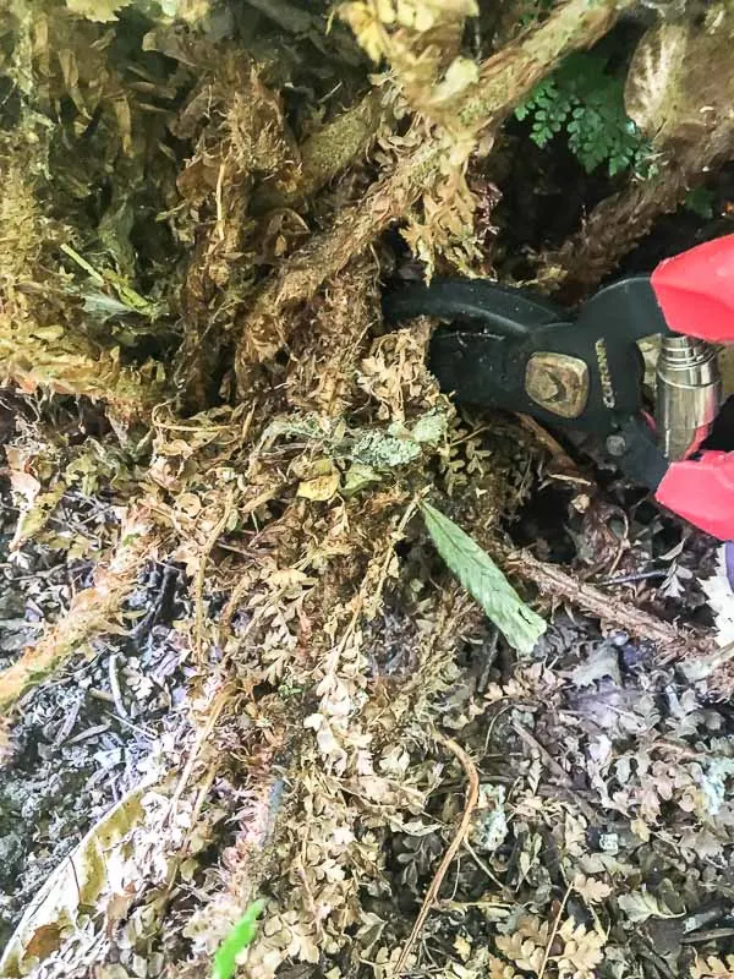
From the camera, how far is the thin twig seen at [602, 603]? Measure in cm.
48.0 cm.
So how far is the spot at [54, 320] from the thin twig seen at [602, 603]? Measure in cm.
19.7 cm.
Distance between the dried brown stem seen at [450, 851] and the spot at [222, 89] please
Measure in cm.
24.6 cm.
If you measured straight from the green leaf seen at [483, 581] to the spot at [574, 725] with a ruler, what would you get? Measure in cm.
6.9 cm.
What's the distance from my viewpoint to the spot at [40, 835]? Measure in cm.
47.2 cm.
I want to know how far the green leaf seen at [483, 581] is from the camera. Measure in cm.
46.2 cm.
